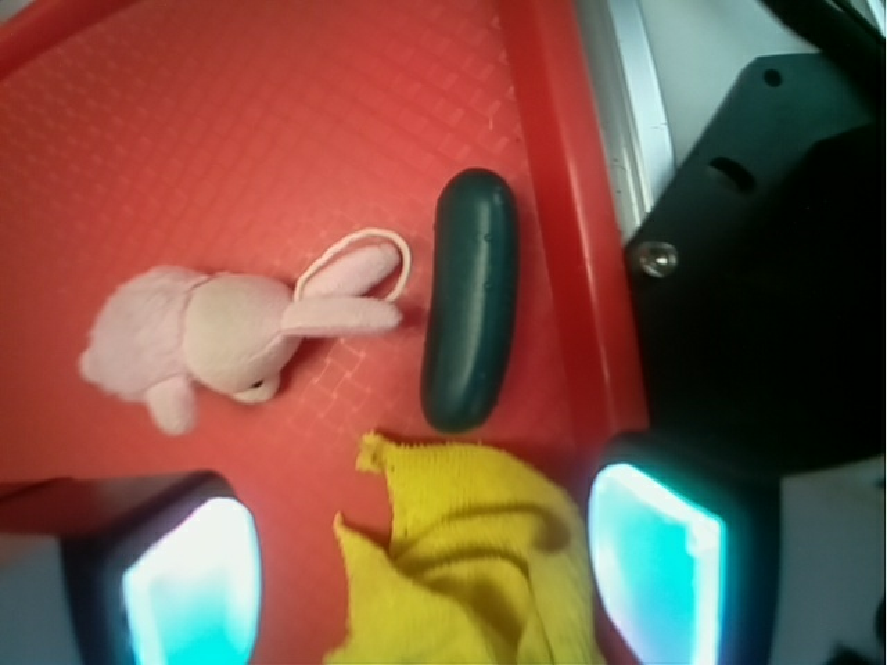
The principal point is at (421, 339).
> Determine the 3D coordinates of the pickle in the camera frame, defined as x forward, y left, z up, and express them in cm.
12.2, -1.2, 0.6
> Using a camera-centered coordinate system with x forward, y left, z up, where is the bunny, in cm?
12.5, 5.9, -0.1
